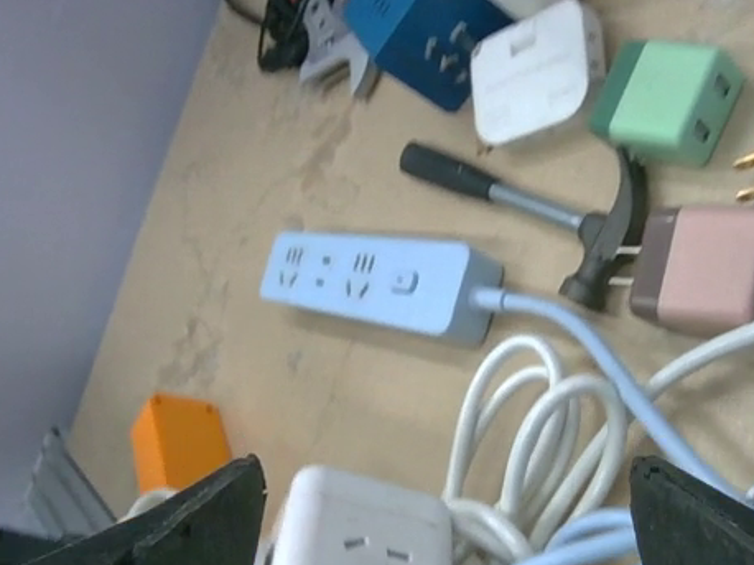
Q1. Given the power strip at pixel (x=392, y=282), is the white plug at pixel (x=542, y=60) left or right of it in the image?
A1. Right.

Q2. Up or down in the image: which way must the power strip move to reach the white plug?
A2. Up.

